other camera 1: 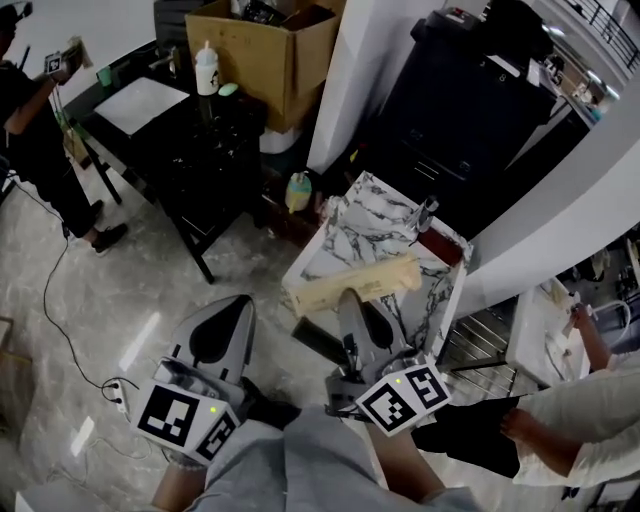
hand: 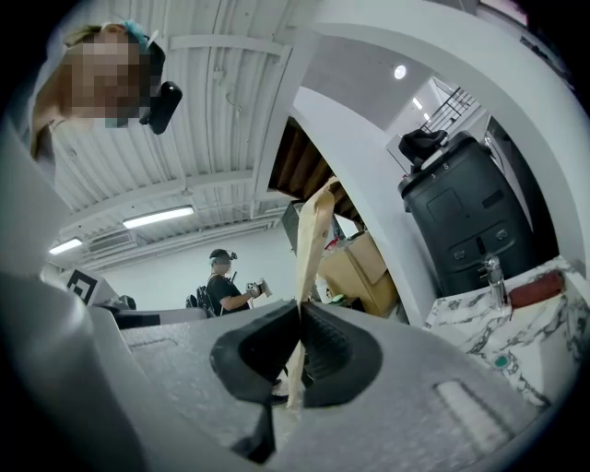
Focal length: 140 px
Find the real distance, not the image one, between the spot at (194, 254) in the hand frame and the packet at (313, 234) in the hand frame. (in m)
The distance is about 3.43 m.
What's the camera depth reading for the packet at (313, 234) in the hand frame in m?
Close to 0.10 m.
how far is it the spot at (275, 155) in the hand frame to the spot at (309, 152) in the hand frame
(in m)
Roughly 0.50 m in a straight line.
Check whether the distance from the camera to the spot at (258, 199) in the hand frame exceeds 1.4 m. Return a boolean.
true
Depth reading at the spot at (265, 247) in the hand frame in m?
It's 3.30 m away.
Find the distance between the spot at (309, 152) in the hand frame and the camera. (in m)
It's 1.88 m away.
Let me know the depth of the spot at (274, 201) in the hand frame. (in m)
Estimated at 2.94 m.
